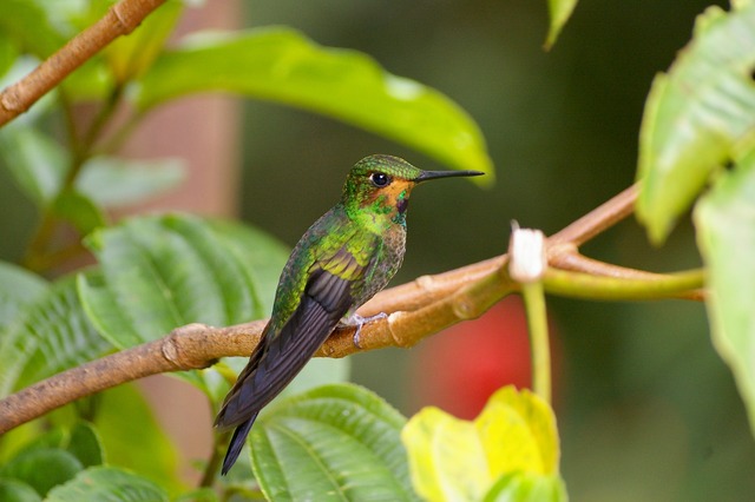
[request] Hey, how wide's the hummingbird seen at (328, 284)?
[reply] about 3.2 cm
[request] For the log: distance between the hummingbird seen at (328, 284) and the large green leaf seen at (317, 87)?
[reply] about 16.4 cm
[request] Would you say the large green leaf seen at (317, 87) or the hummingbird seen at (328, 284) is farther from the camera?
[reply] the large green leaf
